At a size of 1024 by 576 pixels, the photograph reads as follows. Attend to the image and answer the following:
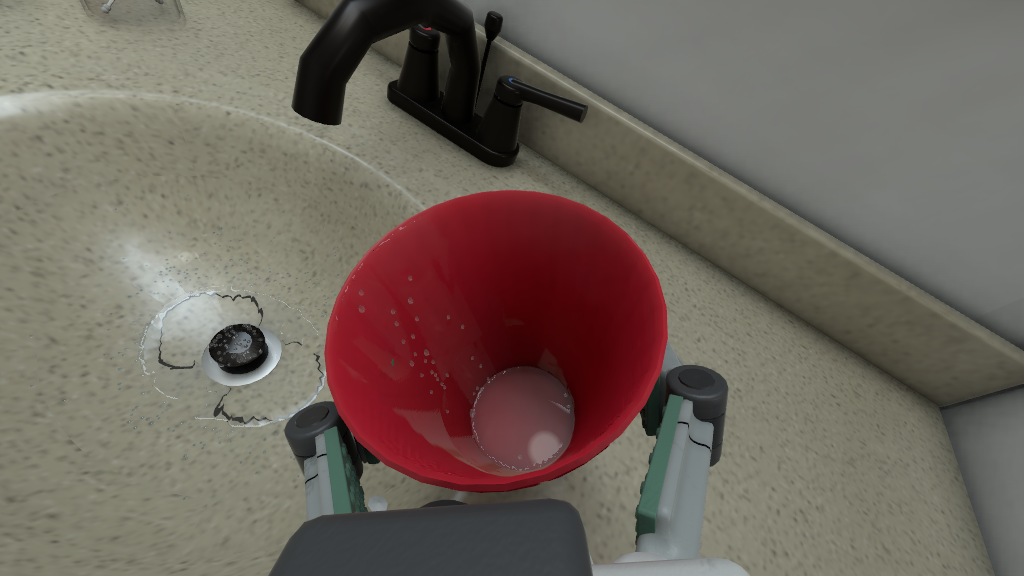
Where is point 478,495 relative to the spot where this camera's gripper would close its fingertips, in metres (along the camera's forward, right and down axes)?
(0.055, -0.019, 0.093)

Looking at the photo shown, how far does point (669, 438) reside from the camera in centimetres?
8.7

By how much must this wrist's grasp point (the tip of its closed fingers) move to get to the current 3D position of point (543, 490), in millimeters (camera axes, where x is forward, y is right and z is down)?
(66, 19, 96)

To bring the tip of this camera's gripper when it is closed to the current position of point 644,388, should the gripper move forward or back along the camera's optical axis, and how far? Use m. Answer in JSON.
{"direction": "back", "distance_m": 0.066}

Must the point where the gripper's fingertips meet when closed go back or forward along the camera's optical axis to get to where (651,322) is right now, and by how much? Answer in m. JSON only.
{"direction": "back", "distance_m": 0.050}

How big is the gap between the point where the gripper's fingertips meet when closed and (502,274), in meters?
0.03

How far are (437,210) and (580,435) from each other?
120 millimetres

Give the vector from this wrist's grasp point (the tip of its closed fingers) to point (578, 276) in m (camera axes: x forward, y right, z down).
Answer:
(-0.005, 0.028, -0.030)

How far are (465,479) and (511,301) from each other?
105 millimetres

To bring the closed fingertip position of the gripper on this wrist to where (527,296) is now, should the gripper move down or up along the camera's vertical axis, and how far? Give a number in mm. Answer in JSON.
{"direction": "up", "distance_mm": 22}

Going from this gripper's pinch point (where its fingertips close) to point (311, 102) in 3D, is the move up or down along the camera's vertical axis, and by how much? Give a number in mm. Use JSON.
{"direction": "up", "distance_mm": 140}

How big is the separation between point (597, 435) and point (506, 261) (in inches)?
3.19

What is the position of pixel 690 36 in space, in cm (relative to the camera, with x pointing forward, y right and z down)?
(31.8, 15.4, -21.6)

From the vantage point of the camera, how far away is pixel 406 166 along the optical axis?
0.36 metres

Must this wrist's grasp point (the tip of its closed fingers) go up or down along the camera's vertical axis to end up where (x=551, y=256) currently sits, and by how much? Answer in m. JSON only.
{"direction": "up", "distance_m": 0.039}

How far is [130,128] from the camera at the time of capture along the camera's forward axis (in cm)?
31.4

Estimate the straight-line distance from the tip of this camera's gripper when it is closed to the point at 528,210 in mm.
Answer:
58

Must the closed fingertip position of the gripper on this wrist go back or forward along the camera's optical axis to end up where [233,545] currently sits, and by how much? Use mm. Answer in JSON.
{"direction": "forward", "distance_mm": 57}

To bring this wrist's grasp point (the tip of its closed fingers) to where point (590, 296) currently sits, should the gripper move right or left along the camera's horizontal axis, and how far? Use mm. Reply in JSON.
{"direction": "right", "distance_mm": 33}

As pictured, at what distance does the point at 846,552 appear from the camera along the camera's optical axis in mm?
255
